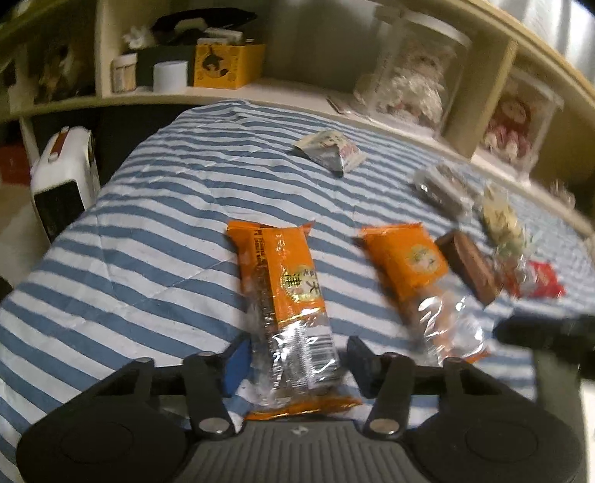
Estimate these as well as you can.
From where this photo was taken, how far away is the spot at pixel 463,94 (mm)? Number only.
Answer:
411
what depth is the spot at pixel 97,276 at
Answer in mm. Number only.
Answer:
150
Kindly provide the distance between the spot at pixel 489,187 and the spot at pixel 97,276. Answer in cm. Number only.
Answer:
40.5
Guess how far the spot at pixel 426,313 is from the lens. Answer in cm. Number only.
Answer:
16.8
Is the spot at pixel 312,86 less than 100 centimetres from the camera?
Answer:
Yes
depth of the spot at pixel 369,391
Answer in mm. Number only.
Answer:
95
